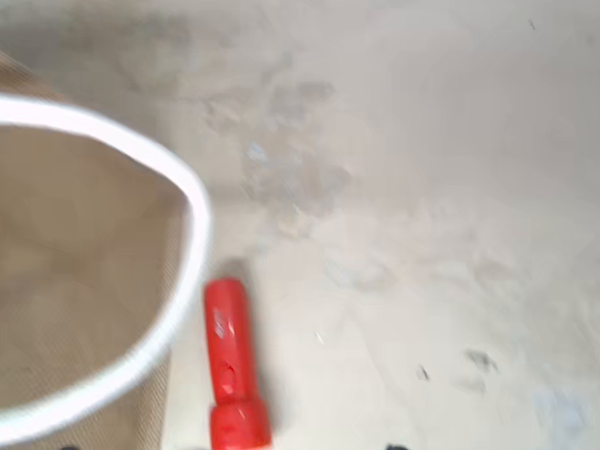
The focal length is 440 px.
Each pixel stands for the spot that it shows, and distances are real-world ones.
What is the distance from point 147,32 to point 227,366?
1.192 ft

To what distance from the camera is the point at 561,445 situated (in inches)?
12.10

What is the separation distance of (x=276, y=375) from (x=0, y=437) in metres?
0.217

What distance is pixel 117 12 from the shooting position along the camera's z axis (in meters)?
0.500

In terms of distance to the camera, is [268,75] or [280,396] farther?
[268,75]

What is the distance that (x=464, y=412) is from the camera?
0.321 m

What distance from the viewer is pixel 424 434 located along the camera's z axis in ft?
1.054

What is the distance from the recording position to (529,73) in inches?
15.08

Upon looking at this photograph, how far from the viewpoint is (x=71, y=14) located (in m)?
0.517

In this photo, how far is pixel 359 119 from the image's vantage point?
40.0 centimetres

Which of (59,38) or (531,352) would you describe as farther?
(59,38)

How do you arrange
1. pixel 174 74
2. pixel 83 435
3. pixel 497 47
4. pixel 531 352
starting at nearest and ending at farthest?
pixel 83 435, pixel 531 352, pixel 497 47, pixel 174 74

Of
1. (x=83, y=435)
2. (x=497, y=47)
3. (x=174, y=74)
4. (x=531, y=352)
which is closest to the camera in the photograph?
(x=83, y=435)

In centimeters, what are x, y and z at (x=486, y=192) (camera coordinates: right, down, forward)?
(13.8, -2.3, 36.2)

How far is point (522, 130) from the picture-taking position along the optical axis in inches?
14.57

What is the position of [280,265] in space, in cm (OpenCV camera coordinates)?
(-1.9, 3.2, 37.4)

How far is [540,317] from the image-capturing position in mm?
331

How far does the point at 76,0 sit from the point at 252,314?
442 mm

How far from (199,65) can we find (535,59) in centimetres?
30.0

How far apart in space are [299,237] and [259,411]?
13.4 centimetres

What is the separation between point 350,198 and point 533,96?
15.6 centimetres

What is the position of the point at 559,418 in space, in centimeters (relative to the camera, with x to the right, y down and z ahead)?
(16.4, 11.7, 31.2)

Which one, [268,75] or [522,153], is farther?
[268,75]
